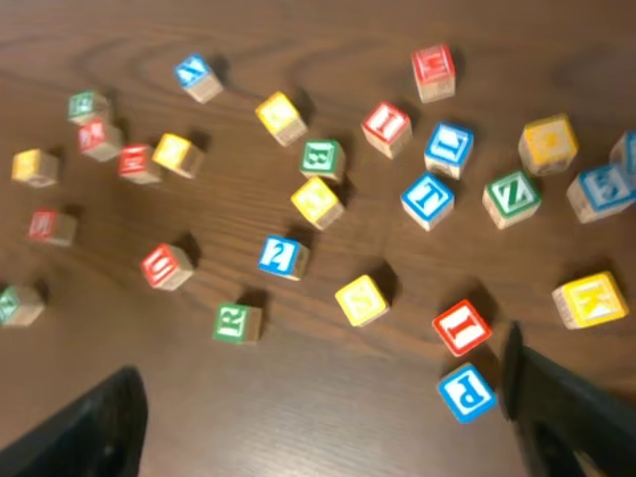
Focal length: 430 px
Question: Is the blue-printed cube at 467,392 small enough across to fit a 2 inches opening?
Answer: Yes.

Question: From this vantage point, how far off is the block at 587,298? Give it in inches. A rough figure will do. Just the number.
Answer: 11

